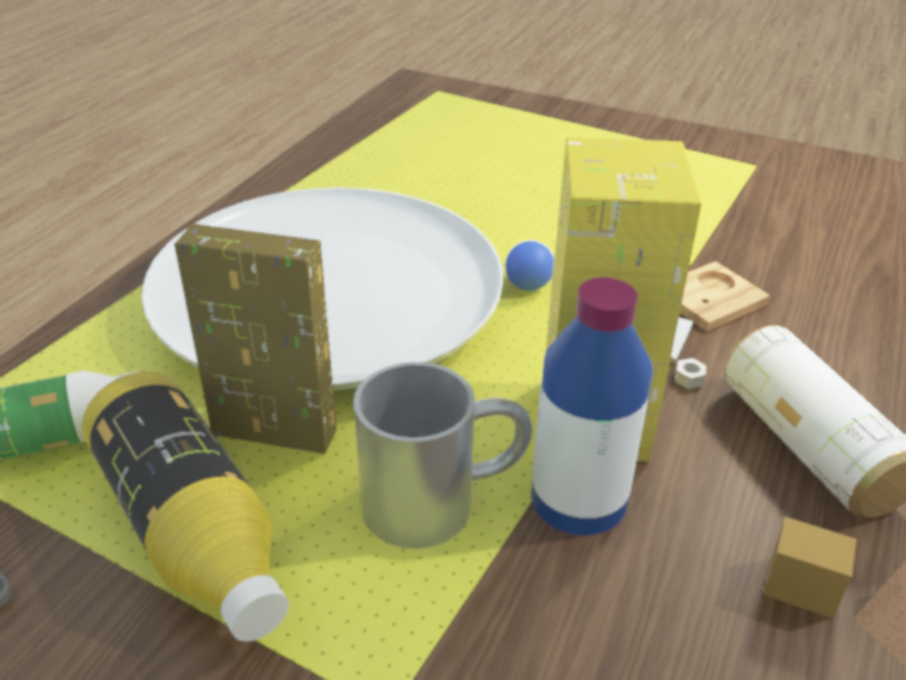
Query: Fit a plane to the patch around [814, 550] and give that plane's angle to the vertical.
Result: about 90 deg
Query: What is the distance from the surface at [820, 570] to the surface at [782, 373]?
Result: about 14 cm
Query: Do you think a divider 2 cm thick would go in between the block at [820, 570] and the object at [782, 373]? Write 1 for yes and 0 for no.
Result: 1
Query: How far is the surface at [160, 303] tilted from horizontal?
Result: about 29 deg
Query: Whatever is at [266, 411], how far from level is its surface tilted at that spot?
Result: about 90 deg
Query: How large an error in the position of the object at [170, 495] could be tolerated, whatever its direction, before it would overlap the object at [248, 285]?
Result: about 1 cm
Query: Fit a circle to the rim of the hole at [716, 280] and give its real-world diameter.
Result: about 3 cm
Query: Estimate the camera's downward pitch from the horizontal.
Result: about 37 deg
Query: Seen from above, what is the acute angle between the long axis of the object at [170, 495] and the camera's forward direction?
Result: about 36 deg
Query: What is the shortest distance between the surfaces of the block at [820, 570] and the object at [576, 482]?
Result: about 8 cm
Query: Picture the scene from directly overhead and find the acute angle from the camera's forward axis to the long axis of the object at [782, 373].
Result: about 21 deg
